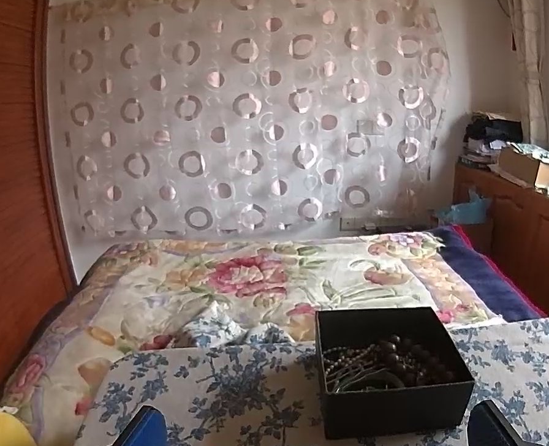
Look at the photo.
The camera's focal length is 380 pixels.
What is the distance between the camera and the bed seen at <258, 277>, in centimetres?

About 124.1cm

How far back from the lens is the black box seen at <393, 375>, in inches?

About 12.5in

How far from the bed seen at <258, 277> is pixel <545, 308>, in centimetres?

About 131.9cm

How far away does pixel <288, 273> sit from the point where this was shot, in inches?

About 49.4in

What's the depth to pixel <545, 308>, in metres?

About 1.382m

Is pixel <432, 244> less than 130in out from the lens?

Yes

